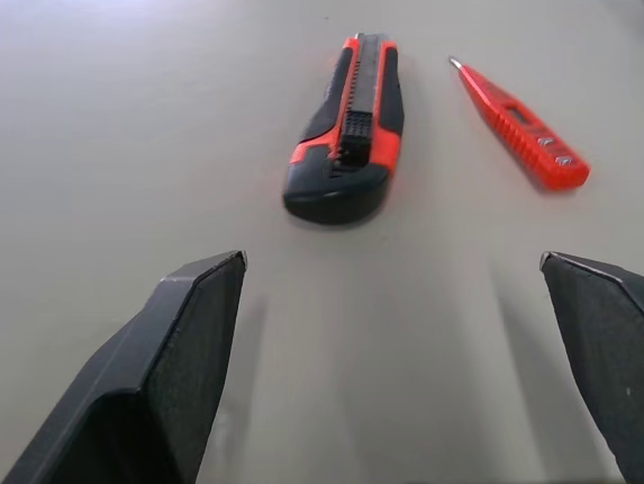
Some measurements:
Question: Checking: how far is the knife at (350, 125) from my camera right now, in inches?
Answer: 6.6 in

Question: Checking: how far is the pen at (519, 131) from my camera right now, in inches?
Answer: 7.1 in

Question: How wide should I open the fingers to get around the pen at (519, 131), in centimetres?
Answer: 1.7 cm

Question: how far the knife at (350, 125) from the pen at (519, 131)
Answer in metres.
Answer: 0.070 m

